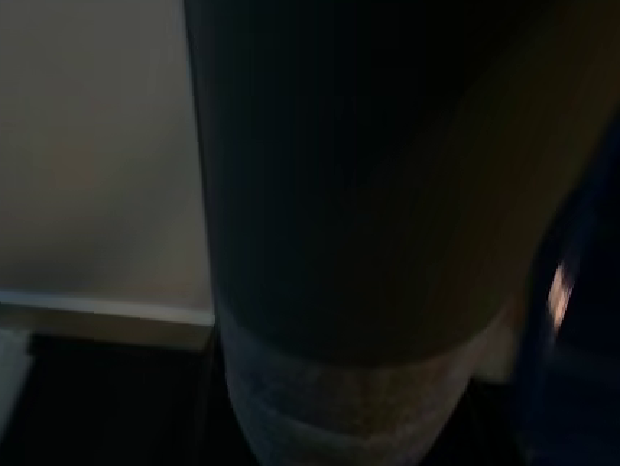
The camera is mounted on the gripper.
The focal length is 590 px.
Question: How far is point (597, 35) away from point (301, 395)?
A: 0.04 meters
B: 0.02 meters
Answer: A

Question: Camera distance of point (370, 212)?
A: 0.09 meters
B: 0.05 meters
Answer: B

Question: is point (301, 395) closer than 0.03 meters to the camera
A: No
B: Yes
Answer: A

